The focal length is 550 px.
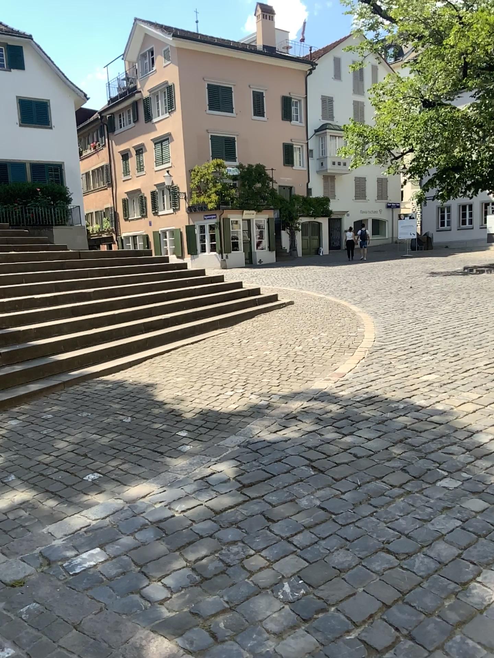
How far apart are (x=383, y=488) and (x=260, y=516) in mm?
768

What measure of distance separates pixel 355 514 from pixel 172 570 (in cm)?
101

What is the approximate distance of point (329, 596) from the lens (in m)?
2.28

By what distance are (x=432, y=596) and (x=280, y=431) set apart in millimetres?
2043

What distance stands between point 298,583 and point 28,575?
123cm

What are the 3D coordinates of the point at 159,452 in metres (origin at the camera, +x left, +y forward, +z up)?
(0.63, 3.91, -0.89)

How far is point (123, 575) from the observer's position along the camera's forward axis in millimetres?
2473

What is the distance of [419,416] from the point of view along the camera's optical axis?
14.2 feet

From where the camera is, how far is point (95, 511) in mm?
3094

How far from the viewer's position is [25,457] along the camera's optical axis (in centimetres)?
387

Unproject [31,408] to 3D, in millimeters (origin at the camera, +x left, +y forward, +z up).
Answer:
(1921, 4867, -723)

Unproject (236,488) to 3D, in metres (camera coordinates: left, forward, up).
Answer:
(0.07, 3.28, -0.96)

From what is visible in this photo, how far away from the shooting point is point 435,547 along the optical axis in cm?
257

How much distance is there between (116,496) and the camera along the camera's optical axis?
327 cm

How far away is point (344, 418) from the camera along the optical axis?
173 inches

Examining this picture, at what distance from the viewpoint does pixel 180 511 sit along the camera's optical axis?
303 cm
